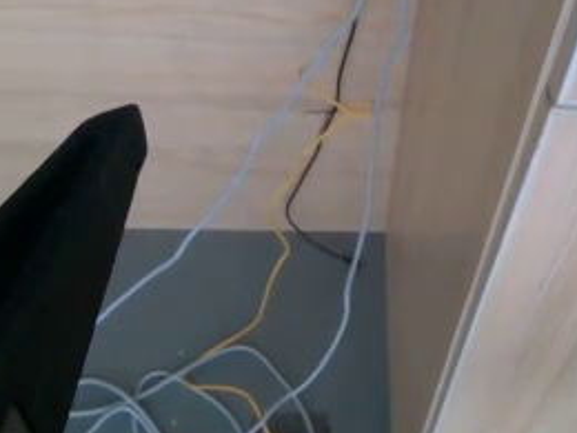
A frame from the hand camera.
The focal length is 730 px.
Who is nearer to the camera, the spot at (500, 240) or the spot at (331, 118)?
spot at (500, 240)
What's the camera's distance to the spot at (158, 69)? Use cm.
103.8
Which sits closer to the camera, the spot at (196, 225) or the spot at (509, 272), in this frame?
spot at (509, 272)
